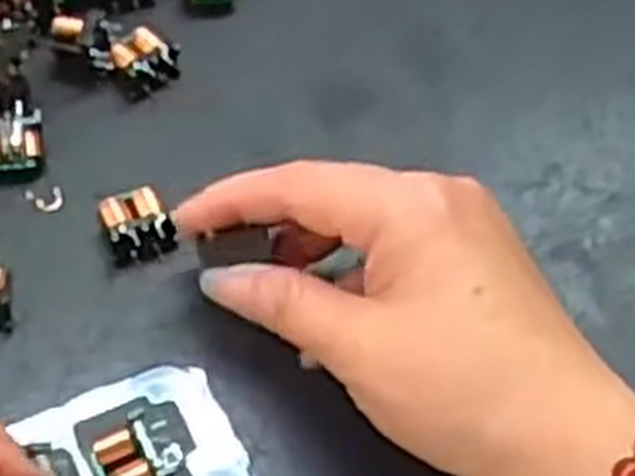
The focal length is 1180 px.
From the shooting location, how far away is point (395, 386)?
0.30 meters

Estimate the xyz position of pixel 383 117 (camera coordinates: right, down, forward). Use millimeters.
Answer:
(23, -42, 415)

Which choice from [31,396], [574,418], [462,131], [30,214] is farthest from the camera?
[462,131]

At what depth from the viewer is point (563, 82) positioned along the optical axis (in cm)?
44.0

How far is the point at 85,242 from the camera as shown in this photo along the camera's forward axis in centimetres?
37.6

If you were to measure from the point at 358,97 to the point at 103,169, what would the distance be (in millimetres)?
94

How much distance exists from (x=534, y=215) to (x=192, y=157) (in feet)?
0.38

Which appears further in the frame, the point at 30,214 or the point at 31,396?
the point at 30,214

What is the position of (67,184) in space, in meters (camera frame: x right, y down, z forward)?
(-0.083, -0.018, 0.387)

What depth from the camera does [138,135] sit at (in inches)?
15.89

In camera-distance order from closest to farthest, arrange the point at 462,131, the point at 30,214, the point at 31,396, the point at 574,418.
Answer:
the point at 574,418, the point at 31,396, the point at 30,214, the point at 462,131

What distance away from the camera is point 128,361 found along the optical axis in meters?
0.35

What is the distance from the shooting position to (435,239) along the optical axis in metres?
0.30

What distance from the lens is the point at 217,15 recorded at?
43.8cm

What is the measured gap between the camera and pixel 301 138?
1.323 feet

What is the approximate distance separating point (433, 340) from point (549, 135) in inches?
5.86

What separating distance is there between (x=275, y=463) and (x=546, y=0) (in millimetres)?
226

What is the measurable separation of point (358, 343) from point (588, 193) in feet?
0.45

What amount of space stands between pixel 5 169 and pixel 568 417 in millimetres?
200

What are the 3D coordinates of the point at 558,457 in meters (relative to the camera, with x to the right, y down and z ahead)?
(0.058, 0.053, 0.287)

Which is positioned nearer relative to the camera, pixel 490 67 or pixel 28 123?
pixel 28 123

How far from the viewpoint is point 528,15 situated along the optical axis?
0.46 metres
